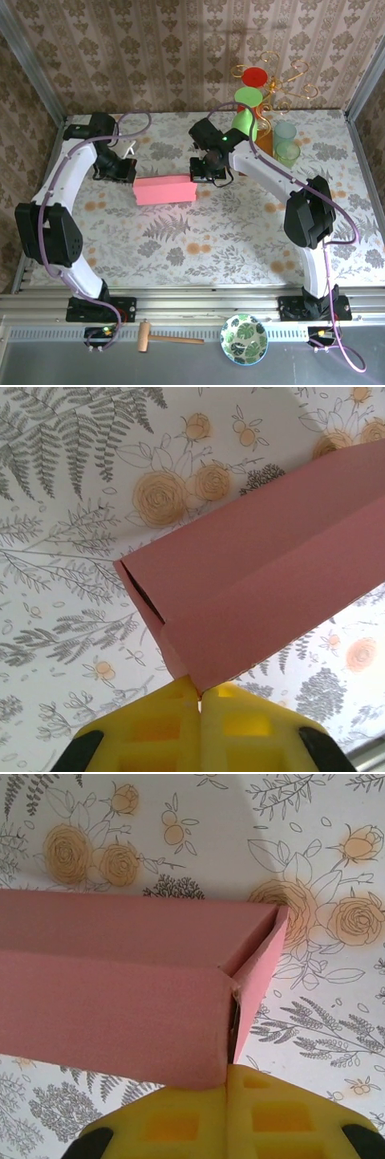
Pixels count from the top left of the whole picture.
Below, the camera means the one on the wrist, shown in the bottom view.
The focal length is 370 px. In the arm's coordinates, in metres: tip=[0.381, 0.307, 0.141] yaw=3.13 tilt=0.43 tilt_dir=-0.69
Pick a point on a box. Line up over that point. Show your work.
Box: at (68, 991)
Going straight down, the gripper lands at: (299, 968)
Gap right in the picture ~ -0.035 m
Gap up in the picture ~ 0.026 m, ignoring height (the point only appears below the landing spot because of the viewpoint)
Picture right, in the arm's axes = (cos(yaw), sin(yaw)) = (cos(3.13), sin(3.13)) = (-1.000, 0.012)
Picture up, in the arm's axes = (-sin(yaw), cos(yaw)) = (-0.012, -1.000)
Move = gap right * picture right + gap up * picture up = -0.035 * (-1.000, 0.012) + 0.026 * (-0.012, -1.000) = (0.035, -0.026) m
Goal = tip + move = (0.381, 0.307) + (0.035, -0.026) = (0.416, 0.281) m
Distance to move = sqrt(0.035**2 + (-0.026)**2) = 0.044 m
Lined up to begin with (within 0.02 m)? 0.044 >= 0.02, so no
